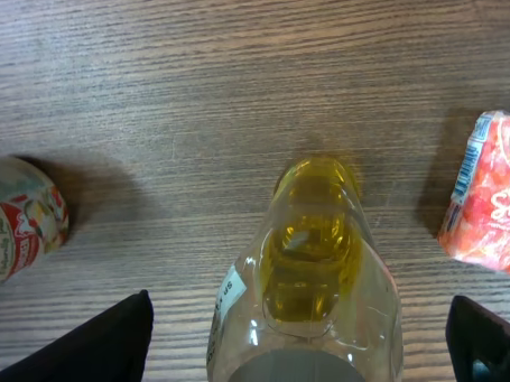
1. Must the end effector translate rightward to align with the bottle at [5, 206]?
no
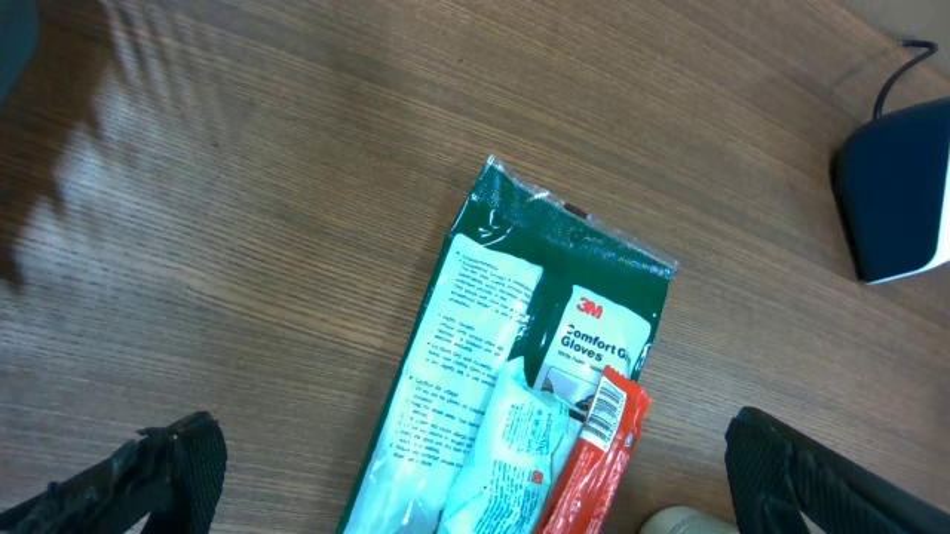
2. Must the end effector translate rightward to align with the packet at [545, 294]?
yes
